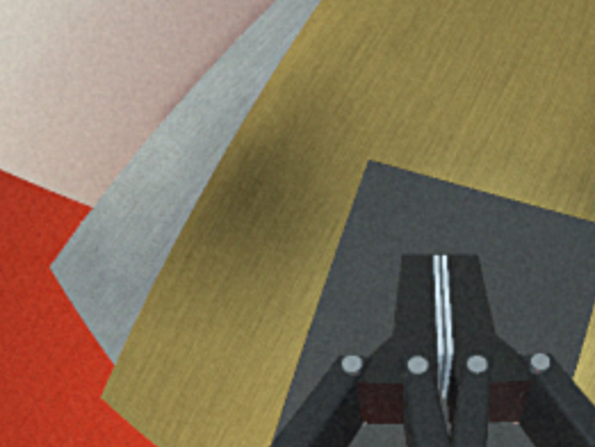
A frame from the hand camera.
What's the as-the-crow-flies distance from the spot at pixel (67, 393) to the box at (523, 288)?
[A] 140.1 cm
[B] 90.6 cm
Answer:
A
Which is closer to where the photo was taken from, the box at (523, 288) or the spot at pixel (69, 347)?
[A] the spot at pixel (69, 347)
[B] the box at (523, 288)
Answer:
B
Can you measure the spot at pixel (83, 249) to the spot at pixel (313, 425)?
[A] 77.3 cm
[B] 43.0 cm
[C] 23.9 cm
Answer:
B
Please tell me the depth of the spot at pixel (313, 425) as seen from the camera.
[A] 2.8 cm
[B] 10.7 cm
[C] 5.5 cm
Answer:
B
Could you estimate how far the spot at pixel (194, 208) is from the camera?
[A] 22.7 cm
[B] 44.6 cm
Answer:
B
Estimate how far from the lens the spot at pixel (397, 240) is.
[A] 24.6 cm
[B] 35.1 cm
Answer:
B
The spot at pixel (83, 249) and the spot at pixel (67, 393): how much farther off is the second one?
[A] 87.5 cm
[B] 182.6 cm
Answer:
A
